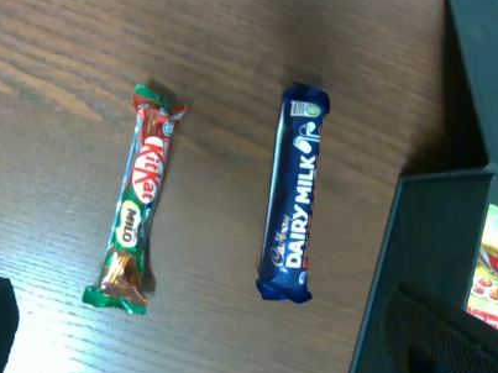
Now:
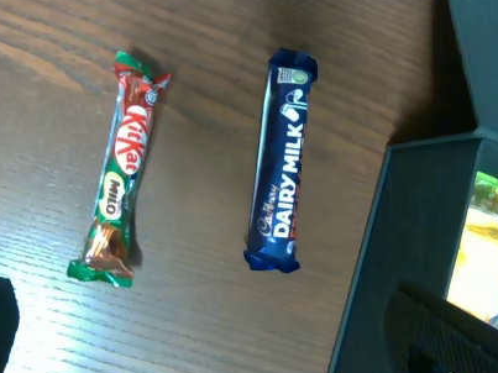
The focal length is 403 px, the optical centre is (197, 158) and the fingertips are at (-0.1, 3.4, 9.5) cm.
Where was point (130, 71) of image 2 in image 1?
[148, 103]
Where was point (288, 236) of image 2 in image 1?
[300, 266]
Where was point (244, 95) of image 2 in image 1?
[257, 126]
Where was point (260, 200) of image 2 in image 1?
[273, 230]
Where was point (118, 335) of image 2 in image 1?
[130, 362]
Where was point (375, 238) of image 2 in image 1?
[387, 270]
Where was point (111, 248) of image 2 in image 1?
[127, 276]
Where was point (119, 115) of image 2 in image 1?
[136, 145]
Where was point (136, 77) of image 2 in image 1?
[154, 109]
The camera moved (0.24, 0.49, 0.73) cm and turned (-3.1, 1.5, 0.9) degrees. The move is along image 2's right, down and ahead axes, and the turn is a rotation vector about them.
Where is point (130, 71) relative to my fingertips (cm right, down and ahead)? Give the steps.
Match in image 1: (148, 103)
Lens distortion: small
Without the rotation = (148, 103) rotated by (3.1, -1.5, -0.9) degrees = (136, 81)
Disparity in y = 81 - 71 = 10 px
Pixels from centre = 81 - 158 = -77 px
Depth = (focal length · move down - pixels from centre · move ahead) / disparity = (403 · 0.49 - (-77) · 0.73) / 10 = (197.47 - (-56.21)) / 10 = 253.68 / 10 = 25.4 cm
Right of the camera = (x - centre x) · depth / focal length = (130 - 197) · 25.4 / 403 = -4.2 cm
Down from the camera = (y - centre y) · depth / focal length = (71 - 158) · 25.4 / 403 = -5.5 cm
Offset = (right, down, depth) - fingertips = (-4.2, -5.5, 25.4) - (-0.1, 3.4, 9.5) = (-4.1, -8.9, 15.9) cm
If I closed now, would that point be between the fingertips? no
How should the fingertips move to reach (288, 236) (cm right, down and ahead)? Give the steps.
Match in image 1: (300, 266)
Lens distortion: small
Without the rotation = (300, 266) rotated by (3.1, -1.5, -0.9) degrees = (289, 241)
Disparity in y = 241 - 236 = 5 px, too small to triangulate
Depth ≈ 25.5 cm
Right of the camera = (x - centre x) · depth / focal length = (288 - 197) · 25.5 / 403 = 5.8 cm
Down from the camera = (y - centre y) · depth / focal length = (236 - 158) · 25.5 / 403 = 4.9 cm
Offset = (right, down, depth) - fingertips = (5.8, 4.9, 25.5) - (-0.1, 3.4, 9.5) = (5.9, 1.5, 16.0) cm
If I closed now, would that point be between the fingertips? no
